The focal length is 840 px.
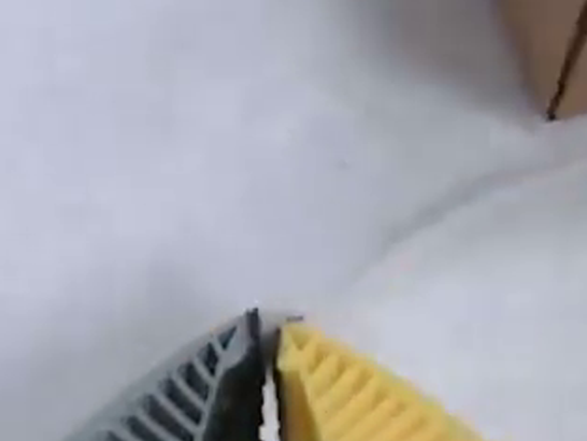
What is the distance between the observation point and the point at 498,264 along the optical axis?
0.17 m

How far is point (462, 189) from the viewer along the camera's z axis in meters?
0.18

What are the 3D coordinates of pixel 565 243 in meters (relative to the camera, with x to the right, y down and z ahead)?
(0.056, 0.005, 0.172)

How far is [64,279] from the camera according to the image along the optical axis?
0.18 m

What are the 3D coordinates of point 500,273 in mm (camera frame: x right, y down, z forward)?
(42, 11, 171)

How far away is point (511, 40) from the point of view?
189mm

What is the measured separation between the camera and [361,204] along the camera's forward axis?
17.8 cm

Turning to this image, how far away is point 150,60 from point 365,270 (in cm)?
7.2

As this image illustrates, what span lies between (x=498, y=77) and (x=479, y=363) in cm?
6.4

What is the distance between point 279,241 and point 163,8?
2.63 inches

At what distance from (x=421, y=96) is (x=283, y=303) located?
0.184 feet

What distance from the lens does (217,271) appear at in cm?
17.6

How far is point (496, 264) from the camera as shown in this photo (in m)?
0.17

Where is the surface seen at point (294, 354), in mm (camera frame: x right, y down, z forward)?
(0, 19, 123)

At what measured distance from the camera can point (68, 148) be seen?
191 millimetres

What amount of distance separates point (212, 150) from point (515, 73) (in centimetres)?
7.0

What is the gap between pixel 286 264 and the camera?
17.5 centimetres

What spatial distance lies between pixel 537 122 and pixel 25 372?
0.391 ft
